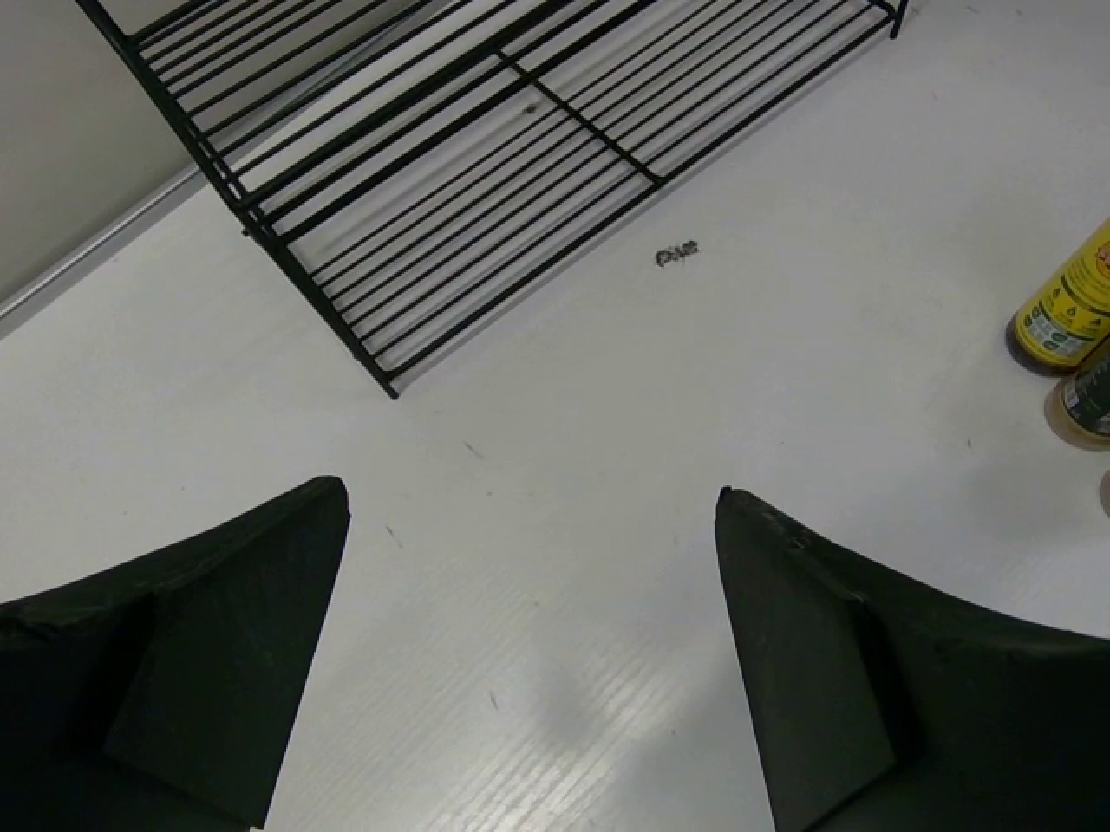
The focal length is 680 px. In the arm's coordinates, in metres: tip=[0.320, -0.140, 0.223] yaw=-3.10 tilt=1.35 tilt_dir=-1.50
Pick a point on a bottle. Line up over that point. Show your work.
Bottle: pixel (1062, 325)
Where the gripper would land: (609, 643)
Gap right in the image ≈ 0.230 m
Gap up in the image ≈ 0.140 m
Image right, in the arm's axes = (cos(yaw), sin(yaw)) = (cos(-3.10), sin(-3.10)) = (-0.999, -0.042)
Image up, in the arm's axes = (-sin(yaw), cos(yaw)) = (0.042, -0.999)
Move = gap right · image right + gap up · image up = 0.230 · (-0.999, -0.042) + 0.140 · (0.042, -0.999) = (-0.224, -0.150) m
Target = tip + move = (0.320, -0.140) + (-0.224, -0.150) = (0.096, -0.290) m
Length of the move = √((-0.224)² + (-0.150)²) = 0.270 m
Already lined up (within 0.02 m)? 0.270 ≥ 0.02, so no
